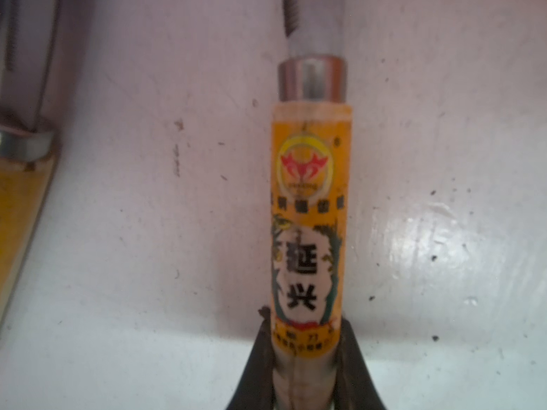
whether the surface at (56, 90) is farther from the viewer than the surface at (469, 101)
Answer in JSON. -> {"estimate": true}
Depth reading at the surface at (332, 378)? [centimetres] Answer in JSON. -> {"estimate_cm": 7.4}
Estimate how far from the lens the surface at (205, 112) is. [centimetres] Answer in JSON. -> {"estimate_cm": 7.5}
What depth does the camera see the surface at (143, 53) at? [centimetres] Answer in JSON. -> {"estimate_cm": 7.3}
